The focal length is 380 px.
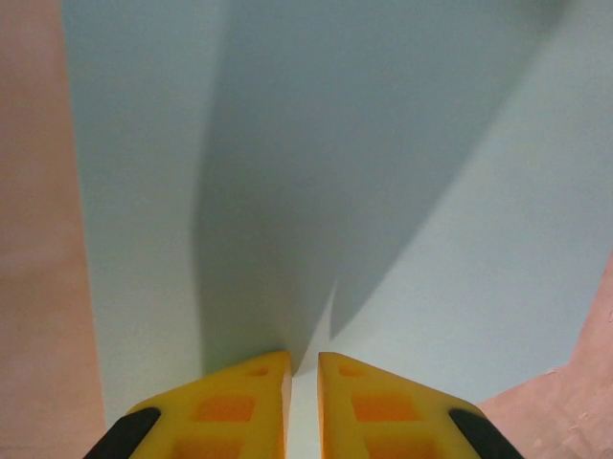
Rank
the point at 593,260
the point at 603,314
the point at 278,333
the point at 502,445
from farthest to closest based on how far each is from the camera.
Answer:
the point at 603,314
the point at 593,260
the point at 278,333
the point at 502,445

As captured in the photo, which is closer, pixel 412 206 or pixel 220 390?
pixel 220 390

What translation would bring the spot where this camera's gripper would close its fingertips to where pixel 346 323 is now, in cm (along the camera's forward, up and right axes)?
(0.2, 1.1, 1.1)

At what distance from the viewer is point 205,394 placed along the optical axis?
0.232ft

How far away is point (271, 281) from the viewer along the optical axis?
8.0 cm

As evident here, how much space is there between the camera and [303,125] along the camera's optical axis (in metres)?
0.072

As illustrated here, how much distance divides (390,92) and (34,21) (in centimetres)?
6.1

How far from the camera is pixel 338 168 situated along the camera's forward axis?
0.258 ft

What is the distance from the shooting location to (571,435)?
0.724ft

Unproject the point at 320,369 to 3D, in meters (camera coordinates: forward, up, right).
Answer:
(0.087, -0.032, 0.005)

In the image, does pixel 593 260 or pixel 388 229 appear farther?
pixel 593 260

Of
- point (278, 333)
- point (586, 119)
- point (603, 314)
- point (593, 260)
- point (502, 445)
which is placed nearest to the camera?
point (502, 445)

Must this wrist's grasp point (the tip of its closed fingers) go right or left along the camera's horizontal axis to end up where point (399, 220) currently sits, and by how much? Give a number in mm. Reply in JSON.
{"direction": "right", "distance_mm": 24}

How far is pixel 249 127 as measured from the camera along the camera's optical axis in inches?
2.63

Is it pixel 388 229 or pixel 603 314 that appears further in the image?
pixel 603 314

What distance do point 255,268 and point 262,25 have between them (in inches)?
1.76

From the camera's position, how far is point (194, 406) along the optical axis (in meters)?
0.067

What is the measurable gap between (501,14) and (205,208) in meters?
0.081

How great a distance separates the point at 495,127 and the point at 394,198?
3.6cm

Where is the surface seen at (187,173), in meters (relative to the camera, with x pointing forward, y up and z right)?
(0.065, 0.010, -0.019)

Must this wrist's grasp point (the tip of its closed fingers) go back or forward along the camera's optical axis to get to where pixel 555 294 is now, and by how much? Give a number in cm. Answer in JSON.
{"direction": "forward", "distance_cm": 5.6}

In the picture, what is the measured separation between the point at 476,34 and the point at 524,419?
17.8 centimetres

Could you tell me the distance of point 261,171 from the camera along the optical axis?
71mm

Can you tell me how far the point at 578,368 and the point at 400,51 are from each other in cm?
19.9

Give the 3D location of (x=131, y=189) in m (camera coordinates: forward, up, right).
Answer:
(0.061, 0.007, -0.027)

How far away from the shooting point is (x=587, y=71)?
0.111 m

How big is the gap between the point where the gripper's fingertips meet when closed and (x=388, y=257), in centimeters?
3.5
